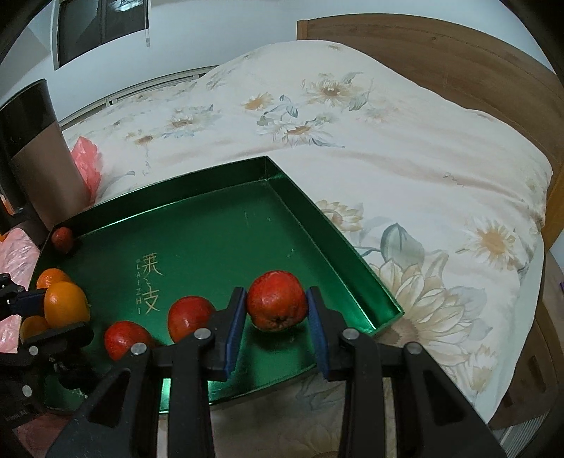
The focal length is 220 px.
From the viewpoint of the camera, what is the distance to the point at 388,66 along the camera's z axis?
0.652 metres

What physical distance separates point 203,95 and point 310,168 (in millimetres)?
599

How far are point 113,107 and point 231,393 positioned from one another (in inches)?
60.22

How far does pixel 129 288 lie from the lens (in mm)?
150

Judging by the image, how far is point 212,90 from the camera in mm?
612

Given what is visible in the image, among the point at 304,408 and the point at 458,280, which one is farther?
the point at 458,280

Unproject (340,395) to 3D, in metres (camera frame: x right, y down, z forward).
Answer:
(0.037, 0.092, 0.096)

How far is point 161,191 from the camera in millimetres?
218

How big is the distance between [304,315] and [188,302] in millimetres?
67

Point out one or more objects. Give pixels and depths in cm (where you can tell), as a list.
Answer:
- wooden headboard (441, 53)
- red fruit (277, 305): 10.2 cm

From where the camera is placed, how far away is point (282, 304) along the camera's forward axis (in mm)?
102

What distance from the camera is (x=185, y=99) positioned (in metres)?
0.619

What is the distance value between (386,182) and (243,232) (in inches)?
7.38

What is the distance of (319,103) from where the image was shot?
0.422m

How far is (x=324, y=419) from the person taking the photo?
0.086 metres

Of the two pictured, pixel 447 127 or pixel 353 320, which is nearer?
pixel 353 320

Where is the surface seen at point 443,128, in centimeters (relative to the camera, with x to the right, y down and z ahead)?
(32.4, -20.9, 28.6)

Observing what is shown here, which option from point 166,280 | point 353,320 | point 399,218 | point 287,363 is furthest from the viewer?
point 399,218
